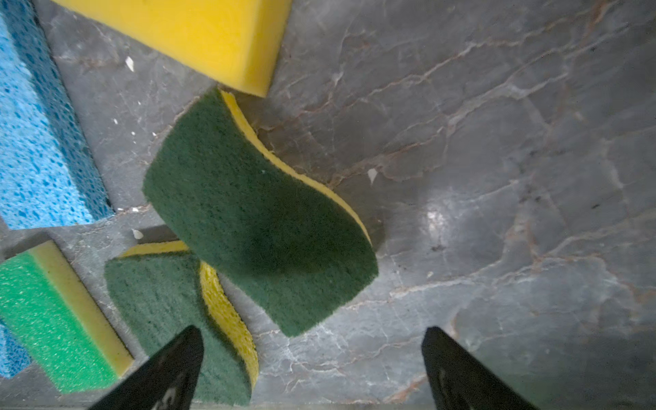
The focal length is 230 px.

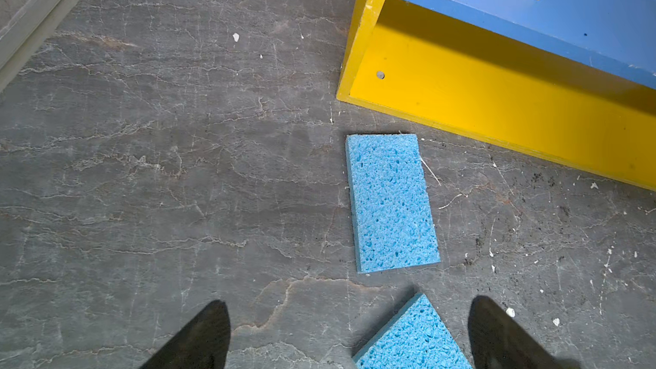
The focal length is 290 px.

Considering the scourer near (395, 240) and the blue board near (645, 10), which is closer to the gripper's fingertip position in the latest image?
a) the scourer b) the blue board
a)
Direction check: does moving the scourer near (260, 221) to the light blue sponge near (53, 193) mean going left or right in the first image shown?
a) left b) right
a)
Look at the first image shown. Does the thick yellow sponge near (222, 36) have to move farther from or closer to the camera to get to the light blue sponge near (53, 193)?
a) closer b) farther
b)
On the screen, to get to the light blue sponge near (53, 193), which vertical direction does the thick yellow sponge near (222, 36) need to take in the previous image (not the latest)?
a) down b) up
a)
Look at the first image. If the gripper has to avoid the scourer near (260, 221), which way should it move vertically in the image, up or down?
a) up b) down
b)
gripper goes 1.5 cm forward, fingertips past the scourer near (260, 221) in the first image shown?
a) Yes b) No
b)
